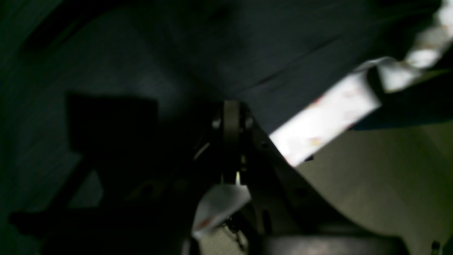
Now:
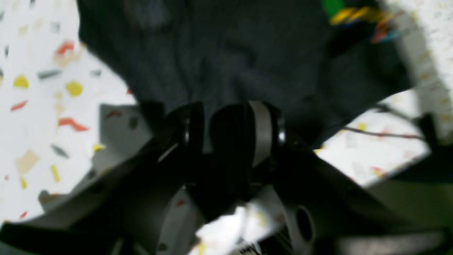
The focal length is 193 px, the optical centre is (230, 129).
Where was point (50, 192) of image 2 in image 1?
out of view
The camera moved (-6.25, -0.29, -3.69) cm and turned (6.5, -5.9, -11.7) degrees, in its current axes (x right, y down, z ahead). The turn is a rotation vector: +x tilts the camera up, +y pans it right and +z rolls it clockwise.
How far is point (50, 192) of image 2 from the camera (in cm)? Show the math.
In image 1: out of view, so can't triangulate
Estimated depth ≈ 13.5 cm
